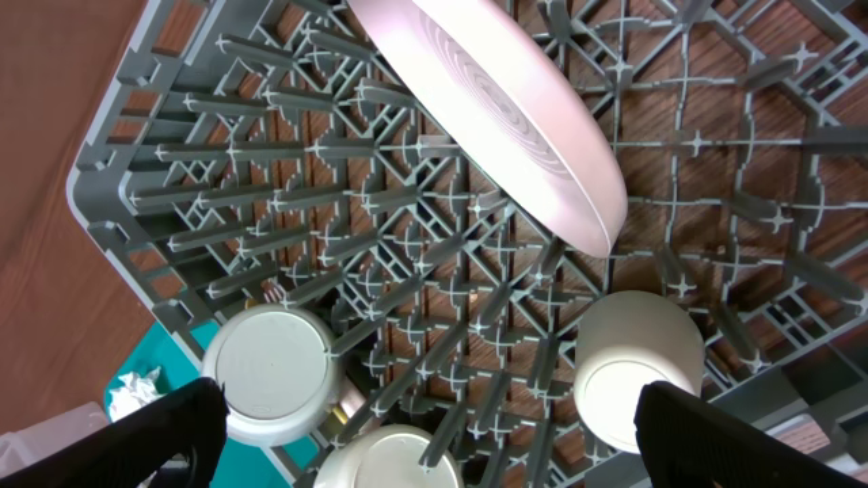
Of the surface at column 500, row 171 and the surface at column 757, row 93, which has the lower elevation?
the surface at column 757, row 93
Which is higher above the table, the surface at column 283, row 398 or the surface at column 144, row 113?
the surface at column 283, row 398
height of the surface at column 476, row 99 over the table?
0.036 meters
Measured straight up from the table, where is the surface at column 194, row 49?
0.056 meters
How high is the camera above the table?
0.338 meters
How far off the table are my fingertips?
0.259 meters
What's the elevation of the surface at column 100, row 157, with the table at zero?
0.084 meters
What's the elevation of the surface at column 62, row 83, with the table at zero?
0.000 meters
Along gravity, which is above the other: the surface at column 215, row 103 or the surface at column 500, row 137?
the surface at column 215, row 103
